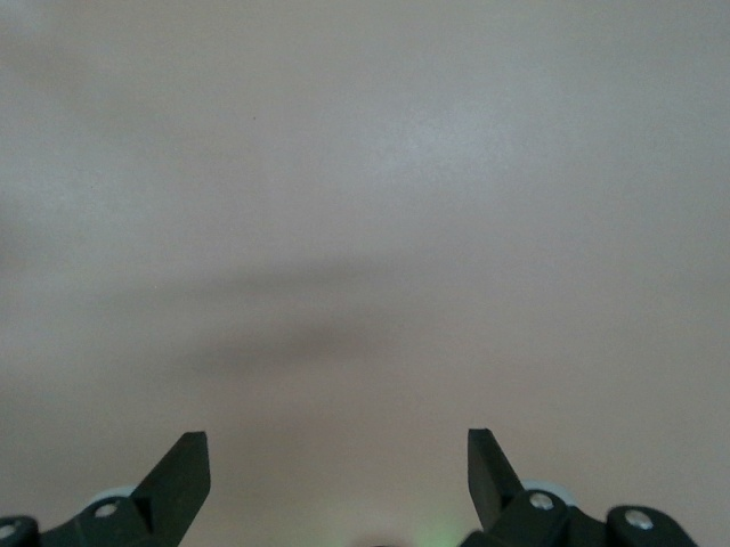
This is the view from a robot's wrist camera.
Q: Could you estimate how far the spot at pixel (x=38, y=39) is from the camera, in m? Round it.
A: Around 0.58 m.
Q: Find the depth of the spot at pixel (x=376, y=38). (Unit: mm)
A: 568 mm.
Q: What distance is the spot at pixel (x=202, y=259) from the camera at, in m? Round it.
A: 0.62 m.
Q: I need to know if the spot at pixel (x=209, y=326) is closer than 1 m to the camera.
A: yes
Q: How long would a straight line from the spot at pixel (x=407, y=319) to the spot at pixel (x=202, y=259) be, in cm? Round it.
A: Straight line: 30 cm.
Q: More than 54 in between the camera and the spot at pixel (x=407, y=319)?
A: no
